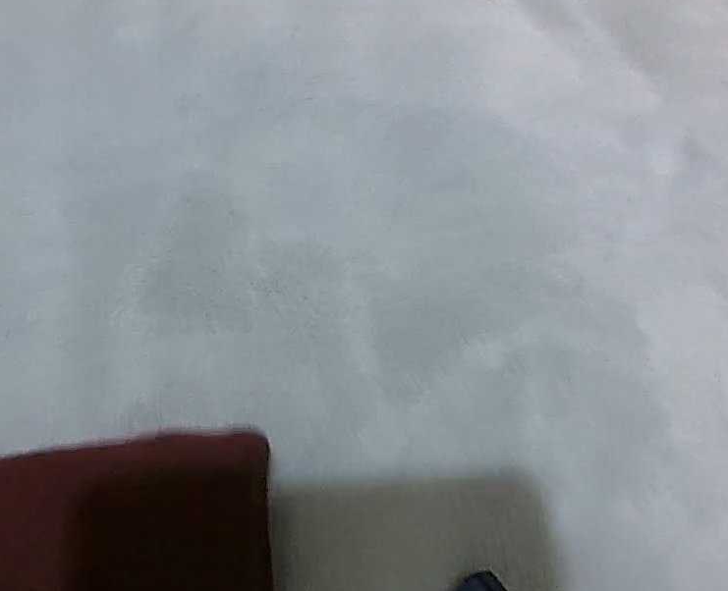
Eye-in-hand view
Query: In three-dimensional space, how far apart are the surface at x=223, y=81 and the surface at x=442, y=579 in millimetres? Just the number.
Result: 147
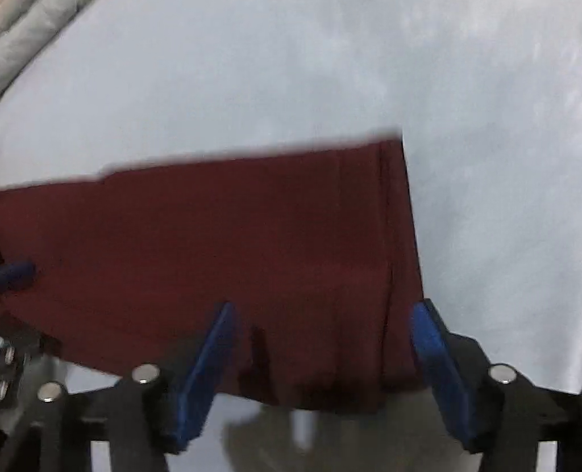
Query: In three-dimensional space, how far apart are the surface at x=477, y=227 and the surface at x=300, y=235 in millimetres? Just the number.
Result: 86
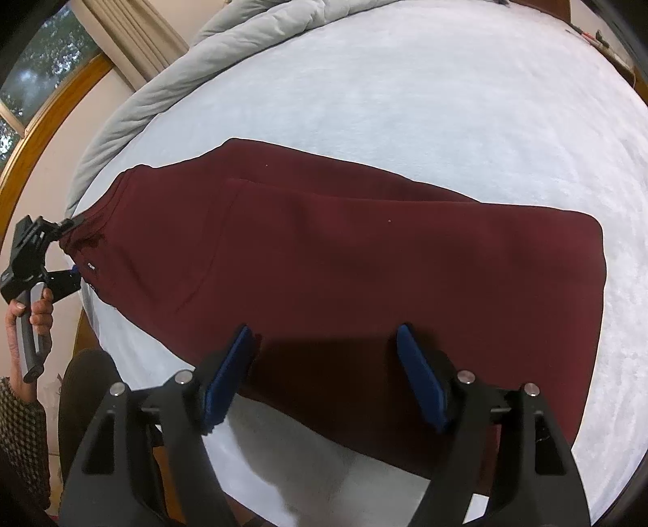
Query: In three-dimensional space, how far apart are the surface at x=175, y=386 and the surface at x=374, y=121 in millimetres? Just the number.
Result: 276
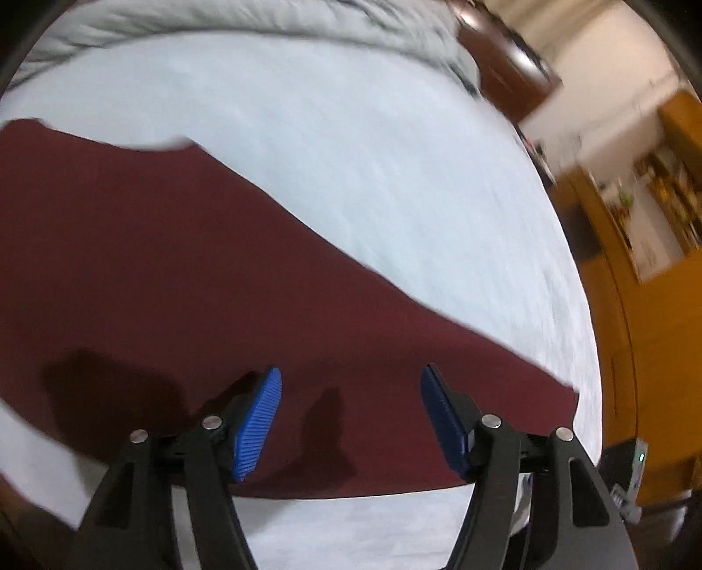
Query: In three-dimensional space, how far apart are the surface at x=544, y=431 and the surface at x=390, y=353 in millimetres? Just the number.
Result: 263
